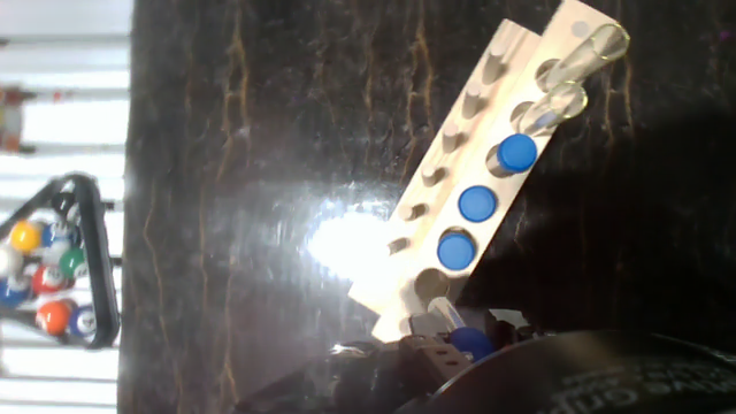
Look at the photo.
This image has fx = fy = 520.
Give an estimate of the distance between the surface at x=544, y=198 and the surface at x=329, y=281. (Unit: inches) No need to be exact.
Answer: 7 in
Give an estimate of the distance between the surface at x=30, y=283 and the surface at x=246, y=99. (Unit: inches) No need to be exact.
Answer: 9 in
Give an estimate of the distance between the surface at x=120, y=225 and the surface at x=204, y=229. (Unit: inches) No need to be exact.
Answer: 3 in
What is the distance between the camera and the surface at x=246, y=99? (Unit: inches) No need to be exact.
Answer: 16 in
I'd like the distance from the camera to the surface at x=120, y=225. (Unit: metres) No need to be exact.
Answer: 0.42 m
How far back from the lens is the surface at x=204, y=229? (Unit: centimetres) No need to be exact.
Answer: 42 cm
